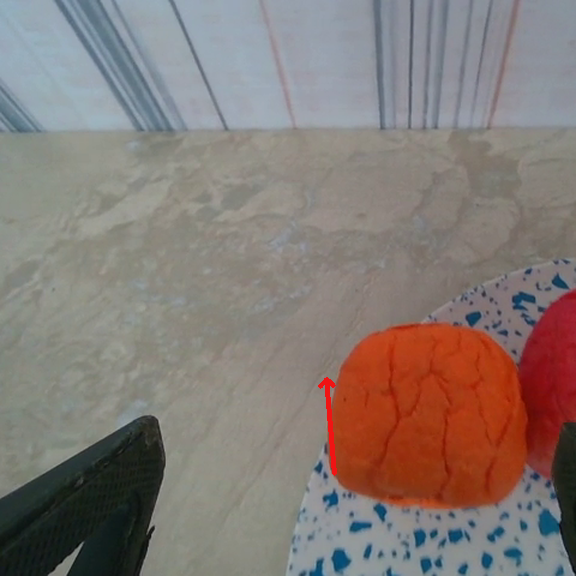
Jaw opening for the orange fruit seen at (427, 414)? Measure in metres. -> 0.055 m
